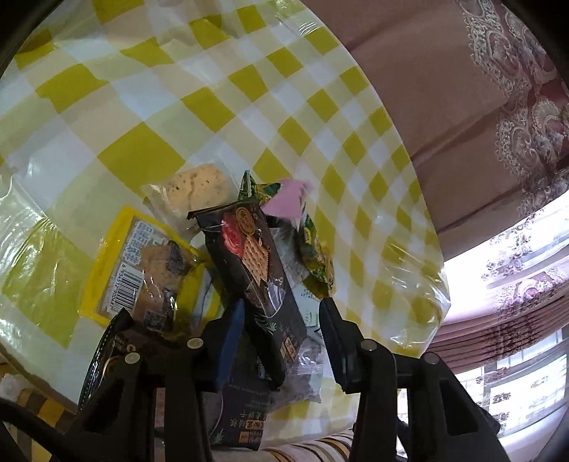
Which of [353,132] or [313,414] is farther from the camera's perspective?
[353,132]

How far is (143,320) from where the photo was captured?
9.3 cm

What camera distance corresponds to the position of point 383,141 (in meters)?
0.41

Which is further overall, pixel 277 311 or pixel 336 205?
pixel 336 205

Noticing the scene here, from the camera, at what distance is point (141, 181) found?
126 millimetres

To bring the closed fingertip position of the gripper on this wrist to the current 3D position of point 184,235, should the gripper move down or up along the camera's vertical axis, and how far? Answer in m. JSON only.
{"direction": "up", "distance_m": 0.040}

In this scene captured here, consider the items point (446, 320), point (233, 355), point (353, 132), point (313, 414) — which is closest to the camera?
point (233, 355)

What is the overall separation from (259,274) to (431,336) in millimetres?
456

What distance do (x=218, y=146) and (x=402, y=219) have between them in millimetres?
446

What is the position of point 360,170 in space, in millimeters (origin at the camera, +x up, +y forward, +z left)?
(146, 404, -159)

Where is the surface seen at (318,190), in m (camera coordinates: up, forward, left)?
(0.079, 0.323, -0.056)

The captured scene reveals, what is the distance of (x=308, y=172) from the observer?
1.034 feet

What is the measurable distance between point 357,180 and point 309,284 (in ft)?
0.89

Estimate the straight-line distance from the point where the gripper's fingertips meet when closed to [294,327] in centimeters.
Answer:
3.2

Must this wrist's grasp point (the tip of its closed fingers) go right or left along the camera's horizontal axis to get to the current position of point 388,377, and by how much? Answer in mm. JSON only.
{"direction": "right", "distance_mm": 35}

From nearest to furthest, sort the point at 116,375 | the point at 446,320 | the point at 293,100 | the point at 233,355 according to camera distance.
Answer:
the point at 116,375, the point at 233,355, the point at 293,100, the point at 446,320

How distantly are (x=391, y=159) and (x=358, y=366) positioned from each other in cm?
49.0

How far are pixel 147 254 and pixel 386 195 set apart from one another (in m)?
0.47

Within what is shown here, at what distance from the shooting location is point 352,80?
338mm

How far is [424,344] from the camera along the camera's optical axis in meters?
0.36

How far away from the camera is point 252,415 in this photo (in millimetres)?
116

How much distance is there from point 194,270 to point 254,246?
3.9 centimetres

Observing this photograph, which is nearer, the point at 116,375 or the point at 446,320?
the point at 116,375

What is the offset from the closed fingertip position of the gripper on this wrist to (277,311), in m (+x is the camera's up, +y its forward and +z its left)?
(-0.007, 0.002, 0.002)

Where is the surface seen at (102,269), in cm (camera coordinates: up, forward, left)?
(-1.4, 8.7, 9.4)

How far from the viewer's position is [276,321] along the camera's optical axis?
0.13m

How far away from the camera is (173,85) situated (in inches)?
6.34
